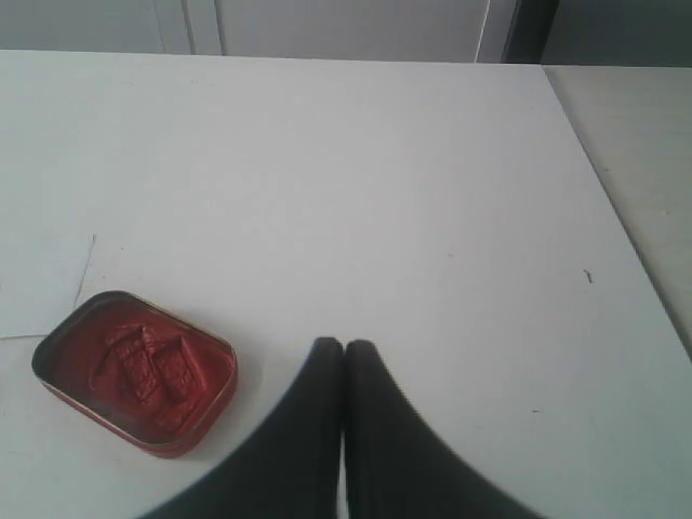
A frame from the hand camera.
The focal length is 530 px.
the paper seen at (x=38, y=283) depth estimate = 44.0 centimetres
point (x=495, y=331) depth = 41.1 centimetres
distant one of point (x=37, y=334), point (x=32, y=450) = Point (x=37, y=334)
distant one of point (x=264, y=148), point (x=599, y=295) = Point (x=264, y=148)
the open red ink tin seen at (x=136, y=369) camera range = 37.4 centimetres
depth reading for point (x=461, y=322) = 41.6 centimetres
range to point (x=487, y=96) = 63.5 centimetres
